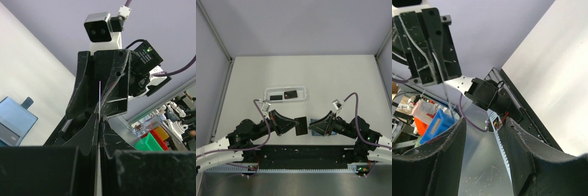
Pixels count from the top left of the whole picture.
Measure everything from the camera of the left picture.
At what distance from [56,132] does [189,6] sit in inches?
26.30

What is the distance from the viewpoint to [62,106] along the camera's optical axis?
58.4 centimetres

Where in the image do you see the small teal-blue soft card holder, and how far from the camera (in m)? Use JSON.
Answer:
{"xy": [4, 122], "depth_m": 0.379}

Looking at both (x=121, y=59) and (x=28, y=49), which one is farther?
(x=28, y=49)

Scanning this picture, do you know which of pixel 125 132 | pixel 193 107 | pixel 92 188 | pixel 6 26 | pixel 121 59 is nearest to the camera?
pixel 92 188

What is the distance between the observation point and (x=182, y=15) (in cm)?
62.0

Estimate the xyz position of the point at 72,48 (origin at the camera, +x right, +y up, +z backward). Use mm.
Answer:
(-123, 242, -770)

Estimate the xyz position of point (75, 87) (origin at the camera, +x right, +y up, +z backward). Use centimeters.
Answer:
(-3.4, 1.6, -24.3)

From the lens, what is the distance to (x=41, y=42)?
78.6 centimetres

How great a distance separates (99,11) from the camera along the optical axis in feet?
2.209

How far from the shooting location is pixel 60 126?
0.516 m

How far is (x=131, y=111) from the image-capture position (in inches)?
34.09

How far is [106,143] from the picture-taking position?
8.1 cm

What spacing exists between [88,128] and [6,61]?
516mm

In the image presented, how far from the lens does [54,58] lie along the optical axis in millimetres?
742

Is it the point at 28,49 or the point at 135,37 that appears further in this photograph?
the point at 135,37

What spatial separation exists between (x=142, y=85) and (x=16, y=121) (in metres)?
0.324

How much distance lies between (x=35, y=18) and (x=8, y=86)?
436mm
